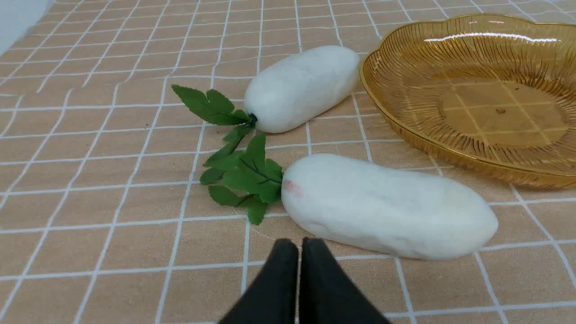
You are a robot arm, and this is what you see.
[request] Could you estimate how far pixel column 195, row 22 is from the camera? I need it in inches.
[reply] The camera is 21.8 inches from pixel column 195, row 22.
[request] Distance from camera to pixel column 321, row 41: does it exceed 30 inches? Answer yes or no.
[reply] no
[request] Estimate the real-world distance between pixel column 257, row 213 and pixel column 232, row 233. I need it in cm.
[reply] Straight line: 2.2 centimetres.
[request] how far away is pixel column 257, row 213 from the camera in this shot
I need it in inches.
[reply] The depth is 11.3 inches.
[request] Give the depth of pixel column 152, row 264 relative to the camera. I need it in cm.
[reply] The camera is 26.3 centimetres from pixel column 152, row 264.
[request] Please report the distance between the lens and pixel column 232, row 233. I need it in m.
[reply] I'd estimate 0.278 metres.
